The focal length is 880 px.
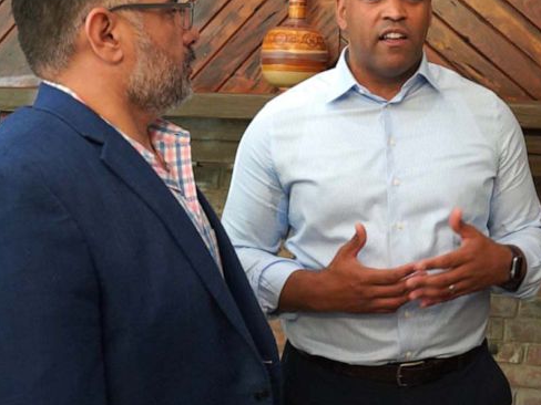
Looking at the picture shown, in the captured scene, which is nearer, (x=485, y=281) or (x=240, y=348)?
(x=240, y=348)

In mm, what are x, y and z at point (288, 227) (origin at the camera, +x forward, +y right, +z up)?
(2197, 46, -62)

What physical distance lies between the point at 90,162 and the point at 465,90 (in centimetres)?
112

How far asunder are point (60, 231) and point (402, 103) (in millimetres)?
1089

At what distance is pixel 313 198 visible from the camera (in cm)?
203

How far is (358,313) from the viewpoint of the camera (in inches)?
76.6

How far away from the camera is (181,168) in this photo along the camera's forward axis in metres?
1.61

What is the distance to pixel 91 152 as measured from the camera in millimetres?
1327

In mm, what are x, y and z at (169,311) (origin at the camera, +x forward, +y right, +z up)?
(1311, -146, -159)

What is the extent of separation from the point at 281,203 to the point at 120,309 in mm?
912

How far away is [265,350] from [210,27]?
1.85 metres

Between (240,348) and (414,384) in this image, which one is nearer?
(240,348)

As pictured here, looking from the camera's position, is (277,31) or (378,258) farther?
(277,31)

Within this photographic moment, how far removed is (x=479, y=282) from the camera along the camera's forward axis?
1919 mm

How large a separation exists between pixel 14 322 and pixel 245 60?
6.91 feet

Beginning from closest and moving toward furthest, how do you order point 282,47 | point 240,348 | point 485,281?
point 240,348 < point 485,281 < point 282,47

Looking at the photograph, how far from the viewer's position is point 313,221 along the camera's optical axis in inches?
80.3

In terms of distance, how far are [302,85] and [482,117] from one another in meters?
0.45

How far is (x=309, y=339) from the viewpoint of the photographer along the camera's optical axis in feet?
6.67

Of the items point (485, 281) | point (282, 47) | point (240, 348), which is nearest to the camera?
point (240, 348)

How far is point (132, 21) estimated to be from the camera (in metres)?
1.46

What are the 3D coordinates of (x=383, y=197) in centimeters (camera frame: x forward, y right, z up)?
(200, 26, 1)

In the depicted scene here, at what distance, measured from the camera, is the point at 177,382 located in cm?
135
